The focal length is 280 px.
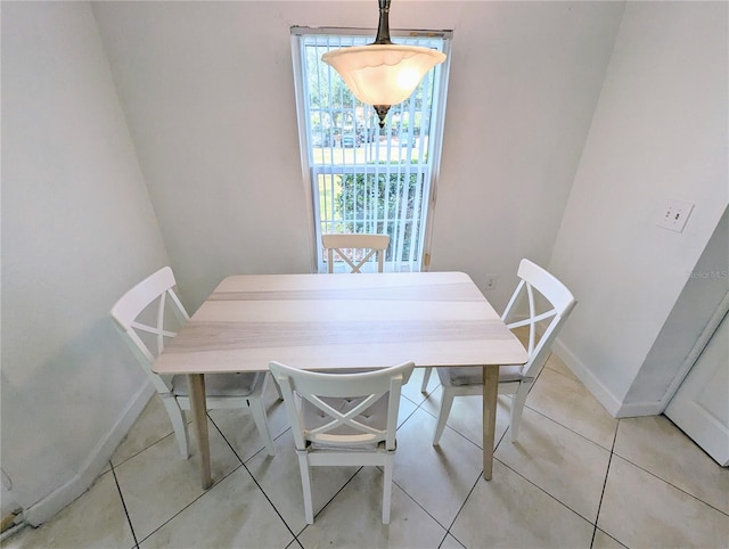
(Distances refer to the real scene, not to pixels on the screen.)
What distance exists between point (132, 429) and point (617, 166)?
291cm

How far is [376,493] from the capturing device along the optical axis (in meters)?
1.21

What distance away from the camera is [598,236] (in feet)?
5.37

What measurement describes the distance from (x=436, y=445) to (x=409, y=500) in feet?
0.94

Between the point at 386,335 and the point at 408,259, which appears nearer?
the point at 386,335

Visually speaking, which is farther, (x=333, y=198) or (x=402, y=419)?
(x=333, y=198)

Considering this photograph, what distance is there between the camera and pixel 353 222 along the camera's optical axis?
188 centimetres

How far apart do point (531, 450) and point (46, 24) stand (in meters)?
2.79

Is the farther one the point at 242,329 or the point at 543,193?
the point at 543,193

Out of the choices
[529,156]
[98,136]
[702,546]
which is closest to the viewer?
[702,546]

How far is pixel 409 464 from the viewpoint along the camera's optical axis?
4.33 ft

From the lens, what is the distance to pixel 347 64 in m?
0.81

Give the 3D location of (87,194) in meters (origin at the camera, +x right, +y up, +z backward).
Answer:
(-1.26, 0.36, -1.28)

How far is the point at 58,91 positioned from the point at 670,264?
2.73 meters

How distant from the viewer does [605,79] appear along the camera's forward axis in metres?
1.56

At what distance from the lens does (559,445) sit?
1.40 metres

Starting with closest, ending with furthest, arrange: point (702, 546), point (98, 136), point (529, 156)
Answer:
point (702, 546), point (98, 136), point (529, 156)

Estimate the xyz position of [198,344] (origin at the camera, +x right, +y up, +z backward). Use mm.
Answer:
(-604, -255, -1032)

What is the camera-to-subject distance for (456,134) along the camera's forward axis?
1647 millimetres

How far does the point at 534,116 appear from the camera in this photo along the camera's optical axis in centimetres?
163

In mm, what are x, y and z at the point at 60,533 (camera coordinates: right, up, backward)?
(-1158, -989, -1080)

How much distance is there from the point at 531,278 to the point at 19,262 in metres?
2.03

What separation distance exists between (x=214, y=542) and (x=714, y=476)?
215 cm
